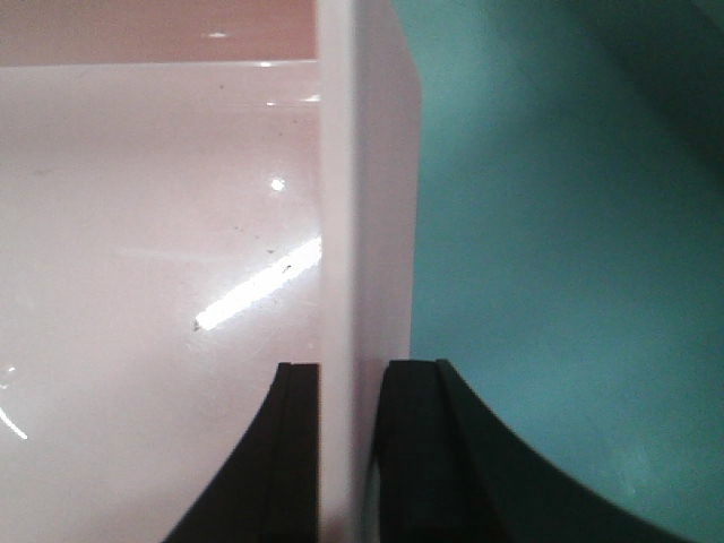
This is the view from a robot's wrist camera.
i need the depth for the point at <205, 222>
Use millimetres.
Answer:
197
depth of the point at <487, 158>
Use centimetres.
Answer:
183.7
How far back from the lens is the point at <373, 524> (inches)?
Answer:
3.3
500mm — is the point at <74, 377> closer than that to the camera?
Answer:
Yes
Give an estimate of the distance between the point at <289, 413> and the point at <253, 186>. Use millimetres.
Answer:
116
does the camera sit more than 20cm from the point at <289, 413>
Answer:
No
